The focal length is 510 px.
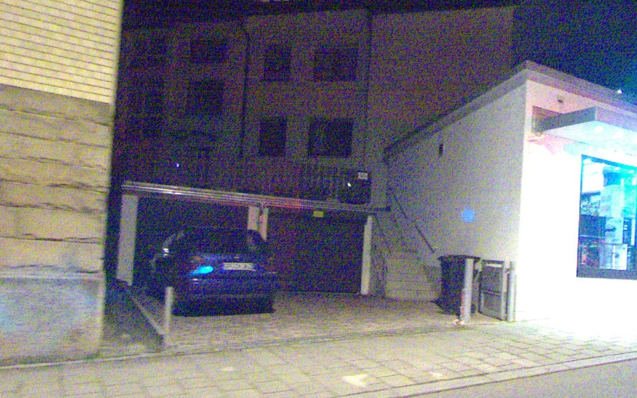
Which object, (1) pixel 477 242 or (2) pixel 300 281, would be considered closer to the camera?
(1) pixel 477 242

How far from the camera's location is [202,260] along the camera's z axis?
7962mm

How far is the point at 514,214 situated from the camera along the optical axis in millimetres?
8573

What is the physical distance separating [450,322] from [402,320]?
75 centimetres

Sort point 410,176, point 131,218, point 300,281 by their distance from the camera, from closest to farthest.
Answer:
point 131,218
point 300,281
point 410,176

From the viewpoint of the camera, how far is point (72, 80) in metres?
5.72

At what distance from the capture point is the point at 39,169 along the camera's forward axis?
5486mm

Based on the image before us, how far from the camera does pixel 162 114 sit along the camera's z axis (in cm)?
2027

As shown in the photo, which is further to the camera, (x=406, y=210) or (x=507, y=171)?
(x=406, y=210)

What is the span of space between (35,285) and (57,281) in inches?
7.6

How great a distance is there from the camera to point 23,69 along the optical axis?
5.48m

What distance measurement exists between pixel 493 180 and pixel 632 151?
10.3 feet

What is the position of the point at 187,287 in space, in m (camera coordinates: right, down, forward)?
(-1.95, 1.28, 7.81)

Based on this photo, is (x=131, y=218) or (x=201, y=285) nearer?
(x=201, y=285)

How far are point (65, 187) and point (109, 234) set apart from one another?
8.50 metres

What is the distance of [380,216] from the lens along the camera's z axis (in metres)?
15.4

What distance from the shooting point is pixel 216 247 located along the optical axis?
960 cm

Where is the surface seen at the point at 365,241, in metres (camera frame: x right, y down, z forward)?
(1.27, 1.09, 13.62)

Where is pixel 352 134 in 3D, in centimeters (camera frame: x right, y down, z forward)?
(124, -219, 1827)

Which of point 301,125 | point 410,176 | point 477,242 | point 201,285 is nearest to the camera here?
point 201,285

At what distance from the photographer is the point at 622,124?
8.01 meters

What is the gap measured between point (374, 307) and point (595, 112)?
193 inches

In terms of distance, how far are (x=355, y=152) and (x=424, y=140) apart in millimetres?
5110
